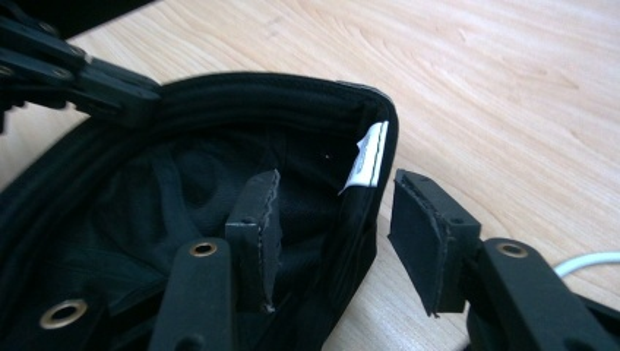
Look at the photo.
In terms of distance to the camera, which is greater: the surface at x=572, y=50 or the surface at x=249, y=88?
The surface at x=572, y=50
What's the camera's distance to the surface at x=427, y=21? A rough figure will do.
13 inches
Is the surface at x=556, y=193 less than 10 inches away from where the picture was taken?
Yep
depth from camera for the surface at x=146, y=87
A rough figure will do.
7 inches
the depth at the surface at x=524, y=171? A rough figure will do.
8 inches
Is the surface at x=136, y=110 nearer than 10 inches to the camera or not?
Yep
